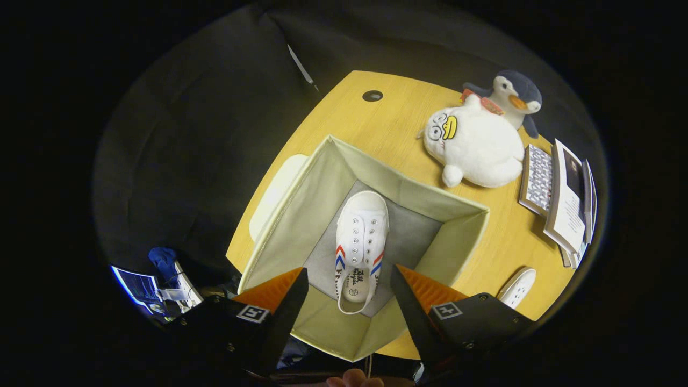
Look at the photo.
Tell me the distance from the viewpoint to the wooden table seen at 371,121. 37.3 centimeters
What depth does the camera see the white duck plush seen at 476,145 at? 20.2 centimeters
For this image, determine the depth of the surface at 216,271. 76.1 centimeters
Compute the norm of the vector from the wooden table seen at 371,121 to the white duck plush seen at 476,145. 25.0 centimeters
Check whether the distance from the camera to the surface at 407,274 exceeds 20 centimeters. no
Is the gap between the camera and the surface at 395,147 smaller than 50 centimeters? yes
